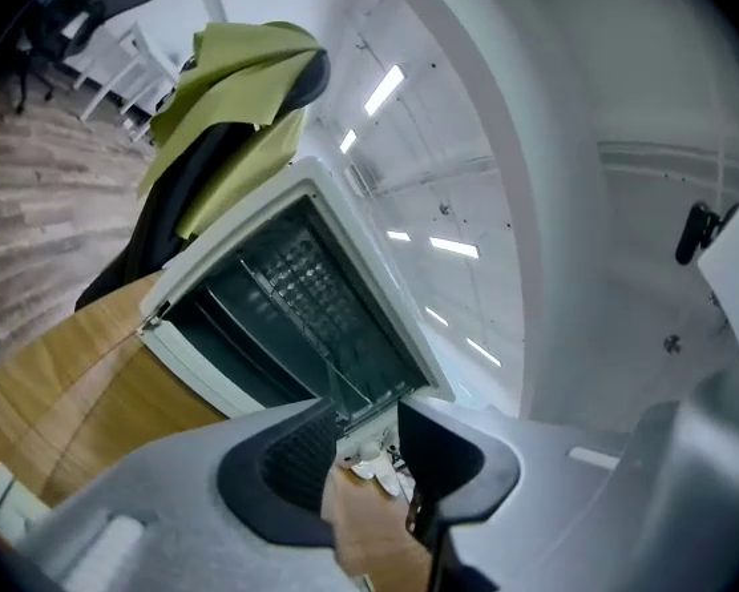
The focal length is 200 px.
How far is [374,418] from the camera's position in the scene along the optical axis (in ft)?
1.007

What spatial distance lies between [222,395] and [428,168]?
408.9cm

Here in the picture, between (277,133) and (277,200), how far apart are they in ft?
0.948

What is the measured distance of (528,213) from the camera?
3.512 ft

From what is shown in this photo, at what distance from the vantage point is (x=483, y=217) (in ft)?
9.653

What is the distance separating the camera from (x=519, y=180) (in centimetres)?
98.2

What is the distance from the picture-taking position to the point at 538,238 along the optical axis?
110.6 cm

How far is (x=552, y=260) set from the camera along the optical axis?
116.7 cm

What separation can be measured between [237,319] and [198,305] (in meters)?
0.057

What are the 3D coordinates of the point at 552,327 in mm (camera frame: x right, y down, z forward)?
(1732, 289, 1495)

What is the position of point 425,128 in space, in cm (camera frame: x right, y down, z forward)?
(89.1, -268.6, 262.2)

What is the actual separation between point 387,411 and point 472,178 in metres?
3.431

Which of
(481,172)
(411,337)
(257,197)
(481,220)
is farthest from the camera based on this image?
(481,220)

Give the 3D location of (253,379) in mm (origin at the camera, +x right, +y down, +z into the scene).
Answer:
(-171, 122, 257)

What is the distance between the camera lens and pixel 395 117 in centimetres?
289.0

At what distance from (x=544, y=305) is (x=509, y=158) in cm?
118.3

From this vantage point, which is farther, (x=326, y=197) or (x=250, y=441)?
(x=326, y=197)

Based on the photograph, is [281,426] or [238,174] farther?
[238,174]

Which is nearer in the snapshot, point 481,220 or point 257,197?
point 257,197

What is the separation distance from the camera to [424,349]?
263mm

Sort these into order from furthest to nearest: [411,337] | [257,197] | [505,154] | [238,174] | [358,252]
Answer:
[505,154], [238,174], [411,337], [358,252], [257,197]

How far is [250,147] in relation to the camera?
29.0 cm

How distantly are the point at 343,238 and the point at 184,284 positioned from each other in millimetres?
172
